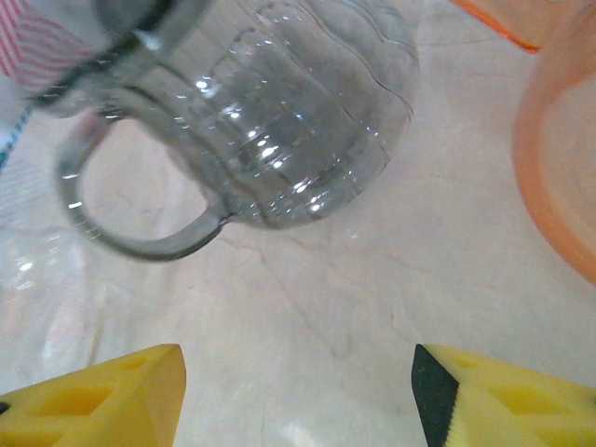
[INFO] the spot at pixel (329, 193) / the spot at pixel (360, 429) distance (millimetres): 82
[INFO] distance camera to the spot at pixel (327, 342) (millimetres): 140
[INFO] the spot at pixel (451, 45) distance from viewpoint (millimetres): 145
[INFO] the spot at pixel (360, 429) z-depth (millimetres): 125
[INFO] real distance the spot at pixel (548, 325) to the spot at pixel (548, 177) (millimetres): 46
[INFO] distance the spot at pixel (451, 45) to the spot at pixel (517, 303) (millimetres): 102
